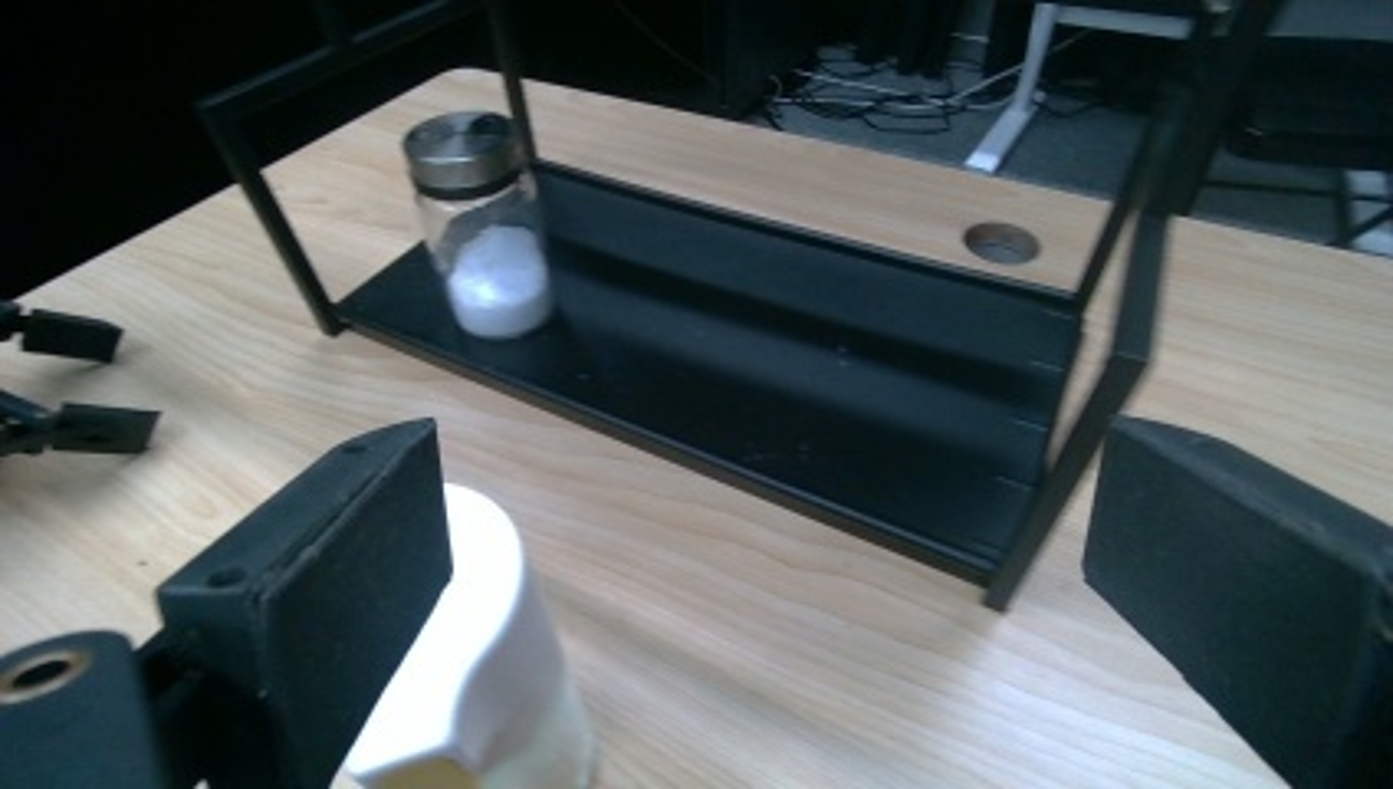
> To get to the black rack @ 842,369, must the white-capped jar move right or left in the picture?
Right.
> If the robot picked up the black rack @ 842,369, which way would it have to carry it in the image to reach the white-capped jar, down or up?
Up.
> The metal lid stays where it is. Does the black rack @ 842,369 need to be moved left or right to reach it?
Left.
> Is the gripper opening of 10 cm wide enough to fit around the white-capped jar?
Yes.
> Is the metal lid too wide to be grasped by fingers that can open only to 8 cm?
No.
> If the robot picked up the black rack @ 842,369 and carried it over to the metal lid, would it move up or down in the image?
Up.
